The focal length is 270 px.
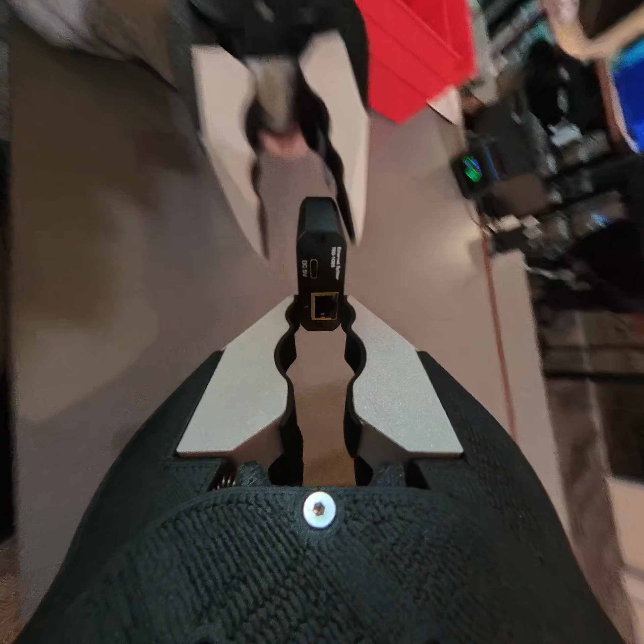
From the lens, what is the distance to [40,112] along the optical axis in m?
0.175

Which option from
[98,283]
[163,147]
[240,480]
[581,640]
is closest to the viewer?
[581,640]

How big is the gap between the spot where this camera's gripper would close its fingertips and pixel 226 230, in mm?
132

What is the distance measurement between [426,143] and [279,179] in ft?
0.968

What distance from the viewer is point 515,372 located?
0.504 metres

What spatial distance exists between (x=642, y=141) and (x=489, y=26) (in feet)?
3.501

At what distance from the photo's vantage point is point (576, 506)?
2366 millimetres

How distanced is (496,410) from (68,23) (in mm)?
625

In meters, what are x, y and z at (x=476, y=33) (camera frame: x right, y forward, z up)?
(0.337, 0.591, 0.633)

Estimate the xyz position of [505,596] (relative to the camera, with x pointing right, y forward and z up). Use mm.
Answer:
(27, 40, -41)

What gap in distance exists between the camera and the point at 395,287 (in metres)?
0.346

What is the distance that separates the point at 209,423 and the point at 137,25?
25.6cm

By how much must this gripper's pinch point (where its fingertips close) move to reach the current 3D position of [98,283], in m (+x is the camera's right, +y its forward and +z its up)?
(-0.149, 0.027, 0.012)

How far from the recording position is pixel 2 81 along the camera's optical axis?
0.710 metres

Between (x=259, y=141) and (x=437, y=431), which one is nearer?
(x=437, y=431)

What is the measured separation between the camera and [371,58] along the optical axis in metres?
0.289

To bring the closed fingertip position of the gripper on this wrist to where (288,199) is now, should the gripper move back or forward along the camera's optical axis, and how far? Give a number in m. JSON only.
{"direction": "forward", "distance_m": 0.118}

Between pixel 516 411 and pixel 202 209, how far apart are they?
57.8 cm

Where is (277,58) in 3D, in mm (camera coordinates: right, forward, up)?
(-24, 147, 143)

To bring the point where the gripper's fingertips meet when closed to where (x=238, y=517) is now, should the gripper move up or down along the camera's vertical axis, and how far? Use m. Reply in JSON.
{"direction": "down", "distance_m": 0.049}

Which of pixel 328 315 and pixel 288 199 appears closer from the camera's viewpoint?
pixel 328 315

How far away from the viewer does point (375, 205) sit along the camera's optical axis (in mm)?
343

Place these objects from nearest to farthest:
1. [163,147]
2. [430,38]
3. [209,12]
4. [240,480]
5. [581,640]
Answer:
[581,640] → [240,480] → [209,12] → [163,147] → [430,38]

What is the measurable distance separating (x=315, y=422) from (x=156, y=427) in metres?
0.205

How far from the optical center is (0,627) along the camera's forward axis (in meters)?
0.561

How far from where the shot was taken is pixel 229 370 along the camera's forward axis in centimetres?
8.7

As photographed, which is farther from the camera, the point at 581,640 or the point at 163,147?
the point at 163,147
